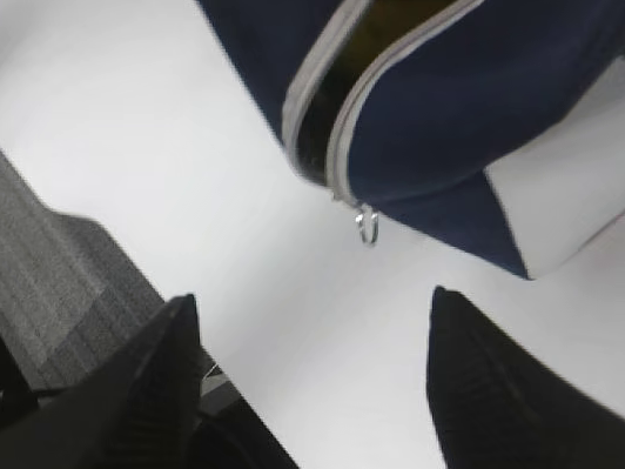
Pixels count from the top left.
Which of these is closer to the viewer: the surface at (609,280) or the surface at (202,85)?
surface at (609,280)
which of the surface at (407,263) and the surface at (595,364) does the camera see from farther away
surface at (407,263)
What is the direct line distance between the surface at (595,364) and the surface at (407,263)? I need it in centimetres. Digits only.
10.7
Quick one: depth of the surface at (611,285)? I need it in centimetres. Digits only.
29.1
